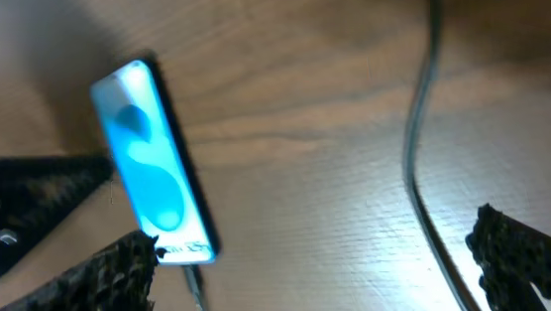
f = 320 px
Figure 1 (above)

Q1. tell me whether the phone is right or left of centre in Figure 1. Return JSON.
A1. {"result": "left"}

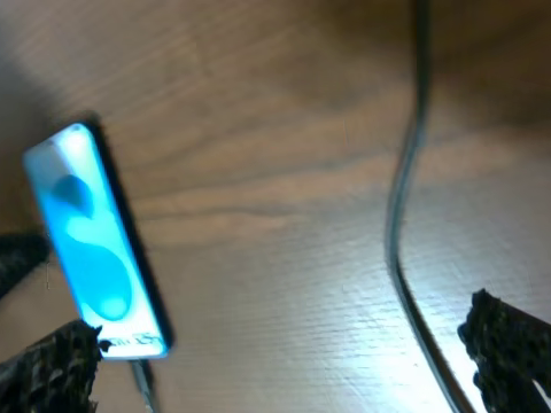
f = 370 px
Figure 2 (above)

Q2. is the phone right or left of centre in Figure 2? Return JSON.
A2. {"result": "left"}

